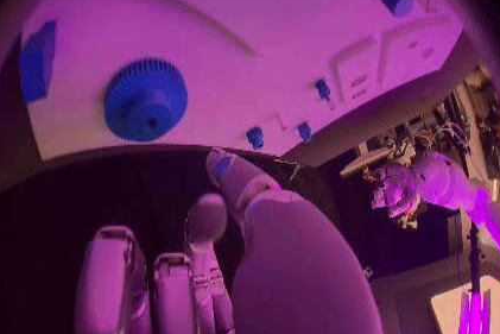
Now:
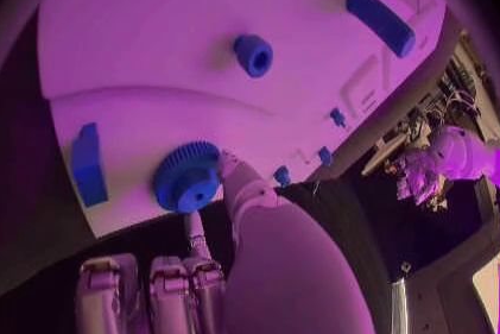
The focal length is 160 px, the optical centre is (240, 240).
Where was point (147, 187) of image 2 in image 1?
[98, 104]
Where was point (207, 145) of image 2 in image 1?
[167, 66]
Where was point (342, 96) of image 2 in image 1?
[331, 68]
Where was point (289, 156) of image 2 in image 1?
[265, 116]
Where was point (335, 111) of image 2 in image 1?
[321, 81]
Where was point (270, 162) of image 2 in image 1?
[242, 116]
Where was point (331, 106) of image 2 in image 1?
[318, 75]
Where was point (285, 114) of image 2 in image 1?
[264, 59]
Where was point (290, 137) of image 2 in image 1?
[268, 92]
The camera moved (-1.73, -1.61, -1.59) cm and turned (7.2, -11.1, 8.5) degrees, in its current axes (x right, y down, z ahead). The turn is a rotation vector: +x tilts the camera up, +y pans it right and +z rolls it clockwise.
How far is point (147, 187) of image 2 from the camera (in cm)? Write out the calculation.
Match in image 1: (98, 104)
Lens distortion: too large to triangulate
Depth by eye: about 10.7 cm
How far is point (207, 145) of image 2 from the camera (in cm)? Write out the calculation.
Match in image 1: (167, 66)
Lens distortion: too large to triangulate
Depth by eye: about 10.5 cm
